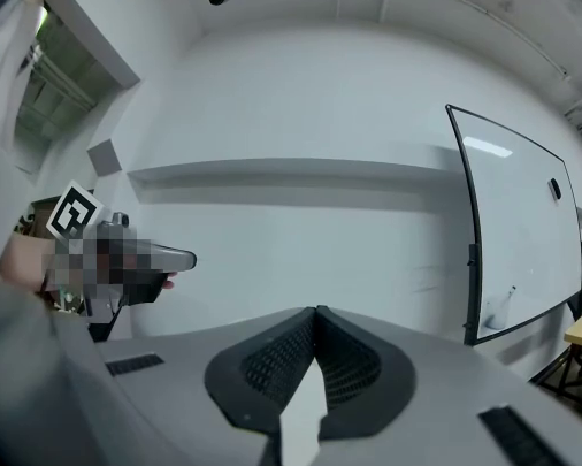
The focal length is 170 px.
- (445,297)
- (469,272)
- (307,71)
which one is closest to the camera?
(469,272)

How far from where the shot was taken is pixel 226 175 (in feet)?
2.83

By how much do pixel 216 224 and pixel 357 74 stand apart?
43.48 inches

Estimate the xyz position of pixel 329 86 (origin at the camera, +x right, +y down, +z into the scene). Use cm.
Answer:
(17.1, -74.6, 70.5)

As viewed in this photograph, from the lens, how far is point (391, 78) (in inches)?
26.14

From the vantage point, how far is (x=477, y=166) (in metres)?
0.38

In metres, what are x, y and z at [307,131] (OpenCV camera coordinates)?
(0.061, -0.432, 0.672)

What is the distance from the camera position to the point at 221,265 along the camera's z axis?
81.0 cm

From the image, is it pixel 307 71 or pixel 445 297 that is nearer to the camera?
pixel 445 297

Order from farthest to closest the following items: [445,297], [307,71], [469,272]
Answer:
[307,71] → [445,297] → [469,272]

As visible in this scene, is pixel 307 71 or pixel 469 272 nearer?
pixel 469 272

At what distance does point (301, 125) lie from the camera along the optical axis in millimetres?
682

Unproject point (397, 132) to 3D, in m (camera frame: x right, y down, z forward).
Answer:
(0.456, -0.446, 0.605)

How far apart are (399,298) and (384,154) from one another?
24.87 inches

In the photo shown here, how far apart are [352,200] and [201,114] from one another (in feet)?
3.02

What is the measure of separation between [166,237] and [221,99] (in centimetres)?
80.8

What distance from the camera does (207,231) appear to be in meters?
0.84

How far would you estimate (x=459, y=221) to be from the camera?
63.3cm

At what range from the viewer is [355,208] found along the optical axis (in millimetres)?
740

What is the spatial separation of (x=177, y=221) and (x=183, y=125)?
0.52 m

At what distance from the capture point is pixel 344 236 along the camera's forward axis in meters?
0.73

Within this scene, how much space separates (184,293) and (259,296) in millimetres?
412
